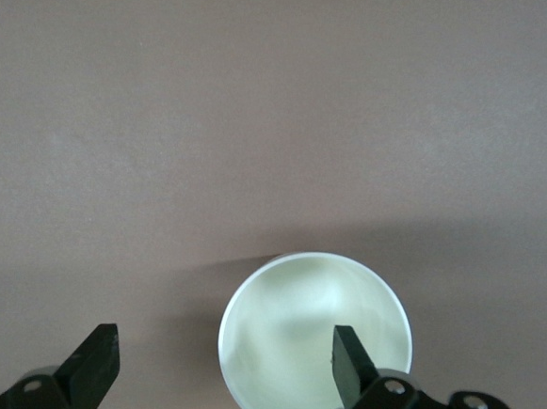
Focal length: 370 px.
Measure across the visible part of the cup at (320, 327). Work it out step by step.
True size ≈ 7.6 cm
Opposite edges: (227, 385), (388, 286)
Size in the image = sqrt((388 - 227)^2 + (385 - 286)^2) = 189 px
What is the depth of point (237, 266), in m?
0.230
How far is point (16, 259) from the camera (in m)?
0.230
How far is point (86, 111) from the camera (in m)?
0.230
